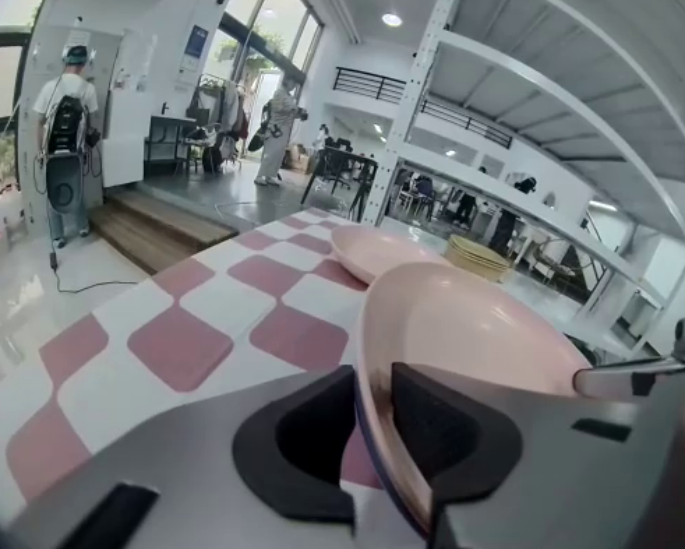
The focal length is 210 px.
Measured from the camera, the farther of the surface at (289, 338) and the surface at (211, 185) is the surface at (211, 185).
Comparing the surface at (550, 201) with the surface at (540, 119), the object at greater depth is the surface at (550, 201).
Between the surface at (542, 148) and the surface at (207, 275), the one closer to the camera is the surface at (207, 275).
